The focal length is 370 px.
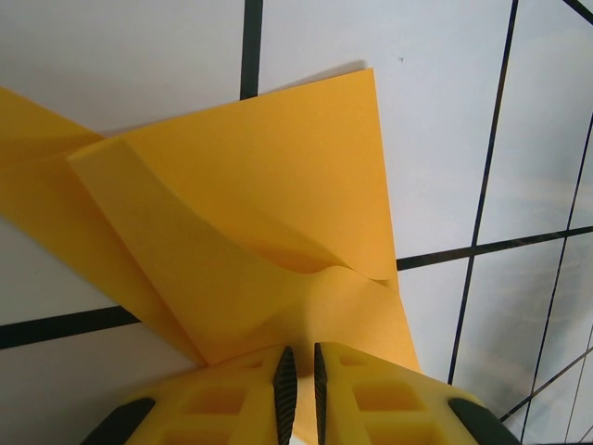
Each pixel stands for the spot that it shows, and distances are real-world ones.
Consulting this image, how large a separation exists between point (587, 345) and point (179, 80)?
341 mm

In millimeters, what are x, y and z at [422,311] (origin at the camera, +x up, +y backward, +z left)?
(-30, -127, -44)

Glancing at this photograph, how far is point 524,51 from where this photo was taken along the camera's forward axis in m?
0.13

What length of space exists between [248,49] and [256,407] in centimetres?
6.6

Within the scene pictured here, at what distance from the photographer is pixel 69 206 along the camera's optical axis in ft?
0.19

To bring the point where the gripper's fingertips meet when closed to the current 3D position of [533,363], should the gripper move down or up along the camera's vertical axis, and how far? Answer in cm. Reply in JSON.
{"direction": "down", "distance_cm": 4.6}

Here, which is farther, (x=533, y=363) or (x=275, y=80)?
(x=533, y=363)

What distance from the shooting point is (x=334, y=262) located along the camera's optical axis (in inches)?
3.74

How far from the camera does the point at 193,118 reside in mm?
67

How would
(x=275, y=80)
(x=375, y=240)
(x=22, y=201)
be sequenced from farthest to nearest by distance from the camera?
(x=375, y=240)
(x=275, y=80)
(x=22, y=201)

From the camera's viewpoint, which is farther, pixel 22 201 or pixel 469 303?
pixel 469 303

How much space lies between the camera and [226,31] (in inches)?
2.65

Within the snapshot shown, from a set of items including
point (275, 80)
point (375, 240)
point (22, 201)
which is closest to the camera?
point (22, 201)

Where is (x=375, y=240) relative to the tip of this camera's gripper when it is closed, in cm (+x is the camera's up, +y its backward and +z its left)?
(3.0, -0.9, -2.1)

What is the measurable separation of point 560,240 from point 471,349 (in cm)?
8.9

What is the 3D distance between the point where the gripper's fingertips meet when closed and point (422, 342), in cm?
5.8

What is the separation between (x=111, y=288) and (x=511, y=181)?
0.15 metres

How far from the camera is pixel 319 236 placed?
90mm

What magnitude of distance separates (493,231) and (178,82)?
132 millimetres

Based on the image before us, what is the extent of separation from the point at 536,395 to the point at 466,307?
5.21 inches

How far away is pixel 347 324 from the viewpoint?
0.330 feet

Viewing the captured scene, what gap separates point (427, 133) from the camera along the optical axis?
10.9 cm

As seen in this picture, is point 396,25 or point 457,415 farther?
point 396,25

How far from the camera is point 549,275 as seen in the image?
19.5 centimetres

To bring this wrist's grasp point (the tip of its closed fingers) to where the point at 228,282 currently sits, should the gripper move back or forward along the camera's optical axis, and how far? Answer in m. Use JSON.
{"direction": "back", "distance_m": 0.017}

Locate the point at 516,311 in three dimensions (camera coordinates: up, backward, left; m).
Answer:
(-0.043, -0.178, -0.108)

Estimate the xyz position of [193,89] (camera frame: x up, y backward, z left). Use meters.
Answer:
(0.024, -0.066, 0.018)
